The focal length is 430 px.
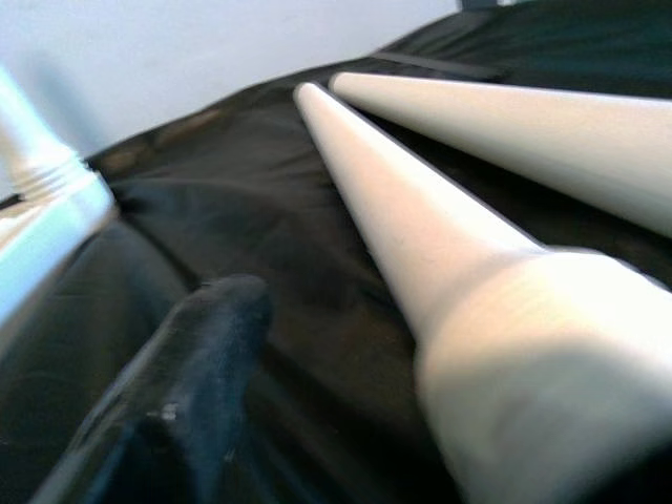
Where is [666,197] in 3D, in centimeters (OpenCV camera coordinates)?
(8.5, -1.3, 10.8)

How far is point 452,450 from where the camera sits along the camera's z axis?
2.89 inches

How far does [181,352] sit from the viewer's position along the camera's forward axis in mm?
65

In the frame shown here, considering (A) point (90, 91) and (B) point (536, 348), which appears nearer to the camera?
(B) point (536, 348)

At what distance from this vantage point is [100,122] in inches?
19.24

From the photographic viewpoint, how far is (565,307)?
0.227ft

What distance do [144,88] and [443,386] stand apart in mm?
526

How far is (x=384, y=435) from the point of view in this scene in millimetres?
91

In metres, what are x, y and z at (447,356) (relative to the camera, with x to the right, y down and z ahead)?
(0.020, 0.020, 0.078)

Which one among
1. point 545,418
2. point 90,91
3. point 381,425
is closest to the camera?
point 545,418

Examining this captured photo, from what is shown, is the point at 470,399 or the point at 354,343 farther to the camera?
the point at 354,343

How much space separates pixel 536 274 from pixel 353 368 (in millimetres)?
47

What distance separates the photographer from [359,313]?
0.120 meters

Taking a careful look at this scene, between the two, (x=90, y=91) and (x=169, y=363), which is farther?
(x=90, y=91)

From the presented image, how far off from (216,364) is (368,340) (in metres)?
0.050

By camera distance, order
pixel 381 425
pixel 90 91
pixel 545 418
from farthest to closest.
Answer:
pixel 90 91 > pixel 381 425 > pixel 545 418

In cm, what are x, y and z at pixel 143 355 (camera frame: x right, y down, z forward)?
(-3.1, 1.7, 6.6)

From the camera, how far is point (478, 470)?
6.8 centimetres

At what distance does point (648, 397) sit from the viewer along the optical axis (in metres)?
0.056

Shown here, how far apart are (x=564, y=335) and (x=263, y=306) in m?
0.061

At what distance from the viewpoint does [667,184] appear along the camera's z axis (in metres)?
0.108

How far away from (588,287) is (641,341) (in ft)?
0.048
